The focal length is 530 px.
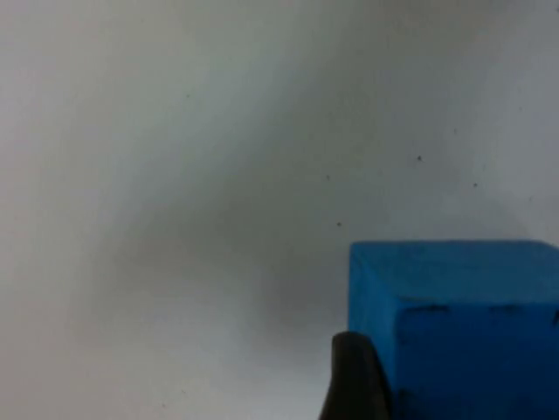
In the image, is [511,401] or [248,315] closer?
[511,401]

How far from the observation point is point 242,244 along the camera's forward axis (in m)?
0.14

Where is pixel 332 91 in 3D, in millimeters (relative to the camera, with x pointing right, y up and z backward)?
(14, 34, -136)

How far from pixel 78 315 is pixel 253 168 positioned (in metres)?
0.06

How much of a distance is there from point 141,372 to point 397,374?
81 mm

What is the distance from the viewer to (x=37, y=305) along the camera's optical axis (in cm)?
14.4

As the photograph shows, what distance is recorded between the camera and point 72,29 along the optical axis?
133 mm

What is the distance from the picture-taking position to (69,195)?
140 millimetres

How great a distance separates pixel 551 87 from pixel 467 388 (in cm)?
8.5

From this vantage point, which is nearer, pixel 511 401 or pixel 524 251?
pixel 511 401

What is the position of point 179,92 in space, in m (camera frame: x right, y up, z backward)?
(-0.025, 0.034, -0.136)

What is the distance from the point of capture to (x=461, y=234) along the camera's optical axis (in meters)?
0.14

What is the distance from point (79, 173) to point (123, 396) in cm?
6.2

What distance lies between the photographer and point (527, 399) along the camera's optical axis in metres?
0.09

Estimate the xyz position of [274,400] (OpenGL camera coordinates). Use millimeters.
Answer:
(-1, -49, -150)

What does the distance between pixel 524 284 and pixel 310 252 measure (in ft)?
0.18

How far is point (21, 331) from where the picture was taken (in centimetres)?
14.5

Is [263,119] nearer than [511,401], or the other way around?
[511,401]

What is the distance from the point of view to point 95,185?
0.14 meters

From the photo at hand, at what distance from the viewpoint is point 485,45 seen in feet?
0.44
